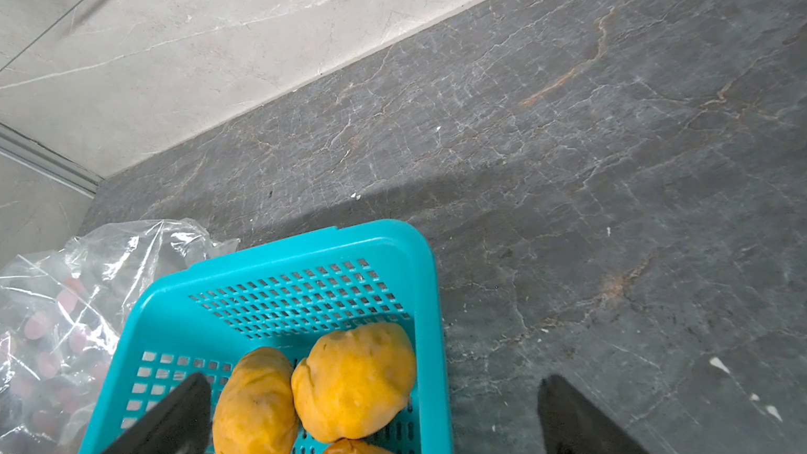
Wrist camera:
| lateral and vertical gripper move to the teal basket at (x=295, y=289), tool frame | left: 6.4 centimeters, down: 8.7 centimeters |
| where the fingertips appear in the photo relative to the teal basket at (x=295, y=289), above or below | below |
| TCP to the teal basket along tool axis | 13.5 centimeters |
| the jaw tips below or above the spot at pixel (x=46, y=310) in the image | below |
